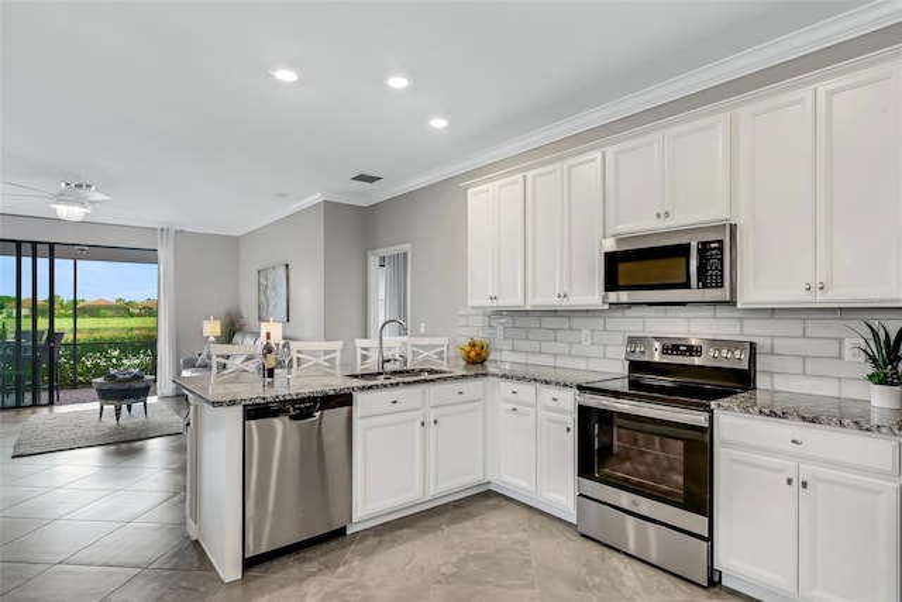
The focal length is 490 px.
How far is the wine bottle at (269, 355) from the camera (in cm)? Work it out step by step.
Opposite edges: (269, 331), (269, 379)
Real size: about 30.5 cm
Size in pixels = 379 - 331 = 48 px
Distance = focal length * real size / size in pixels = 490 * 30.5 / 48 = 311.4 cm
